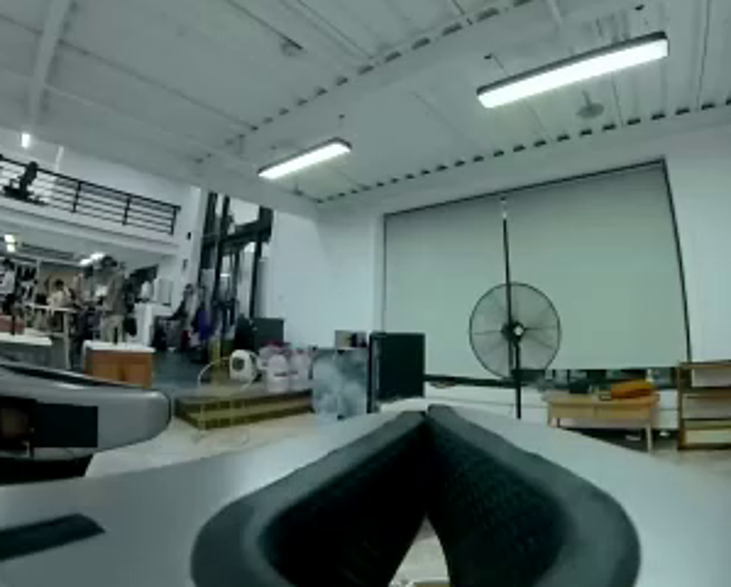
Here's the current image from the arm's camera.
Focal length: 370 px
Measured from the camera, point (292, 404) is 4.470 m away.
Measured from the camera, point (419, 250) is 4.501 m away.
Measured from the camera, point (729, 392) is 2.102 m away.
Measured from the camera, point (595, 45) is 1.740 m away.
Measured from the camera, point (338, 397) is 4.292 m away.
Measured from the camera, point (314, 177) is 4.475 m away.
